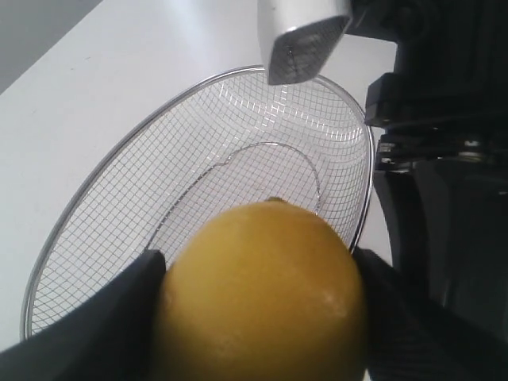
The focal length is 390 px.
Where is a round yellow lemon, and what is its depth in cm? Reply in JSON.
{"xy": [263, 302], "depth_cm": 8.6}
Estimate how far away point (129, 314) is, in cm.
8.8
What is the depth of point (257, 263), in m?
0.090
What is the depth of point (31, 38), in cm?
70.0
